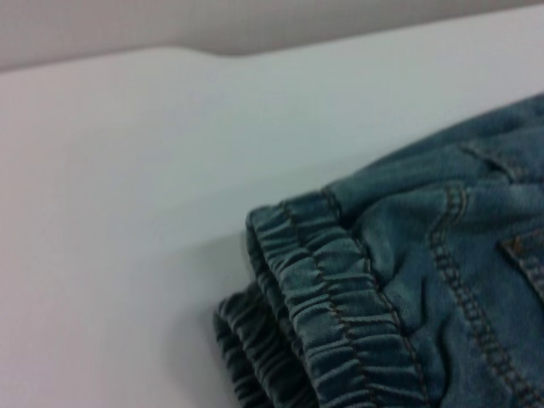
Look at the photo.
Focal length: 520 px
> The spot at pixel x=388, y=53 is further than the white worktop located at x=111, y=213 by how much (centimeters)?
~8.0 cm
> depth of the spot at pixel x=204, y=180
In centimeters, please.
~29.2 cm
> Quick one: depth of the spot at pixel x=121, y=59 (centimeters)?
~34.2 cm
